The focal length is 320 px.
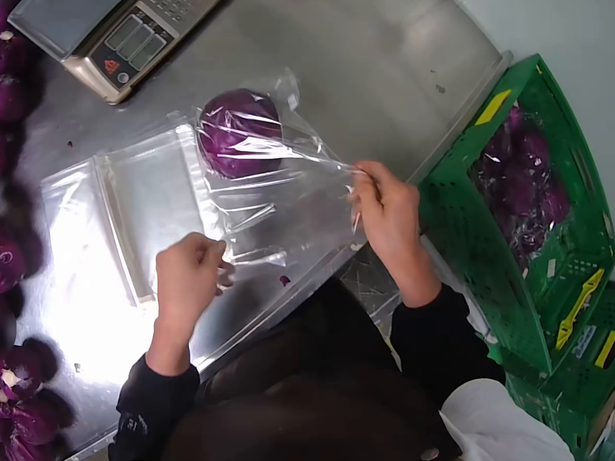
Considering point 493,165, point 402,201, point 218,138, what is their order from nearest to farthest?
point 402,201 → point 218,138 → point 493,165

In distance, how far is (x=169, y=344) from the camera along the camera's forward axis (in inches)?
11.60

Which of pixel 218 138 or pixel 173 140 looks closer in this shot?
pixel 218 138

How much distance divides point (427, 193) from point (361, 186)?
32.0cm

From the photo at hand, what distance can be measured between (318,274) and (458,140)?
1.212ft

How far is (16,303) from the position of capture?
457mm

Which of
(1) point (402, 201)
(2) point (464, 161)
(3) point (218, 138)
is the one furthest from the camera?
(2) point (464, 161)

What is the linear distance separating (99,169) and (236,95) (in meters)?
0.275

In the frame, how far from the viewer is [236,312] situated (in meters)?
0.516

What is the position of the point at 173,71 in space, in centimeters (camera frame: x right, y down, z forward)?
(-23.4, -29.4, 48.9)

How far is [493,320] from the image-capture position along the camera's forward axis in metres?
0.770

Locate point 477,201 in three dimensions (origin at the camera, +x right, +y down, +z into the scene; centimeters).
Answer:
(28.8, -4.4, 47.2)

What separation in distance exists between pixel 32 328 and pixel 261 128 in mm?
638

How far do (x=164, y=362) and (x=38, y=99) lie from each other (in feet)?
1.953

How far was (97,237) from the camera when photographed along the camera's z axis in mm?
462

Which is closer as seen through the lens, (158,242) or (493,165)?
(158,242)

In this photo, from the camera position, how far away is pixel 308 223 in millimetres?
587

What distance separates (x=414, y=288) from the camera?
34.6 cm

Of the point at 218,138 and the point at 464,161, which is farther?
the point at 464,161

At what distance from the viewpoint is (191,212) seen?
49.0cm

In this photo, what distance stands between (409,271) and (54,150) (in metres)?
0.639

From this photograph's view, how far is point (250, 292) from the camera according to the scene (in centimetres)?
51.4

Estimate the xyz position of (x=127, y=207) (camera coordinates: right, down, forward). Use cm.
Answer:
(-29.3, -3.7, 45.9)
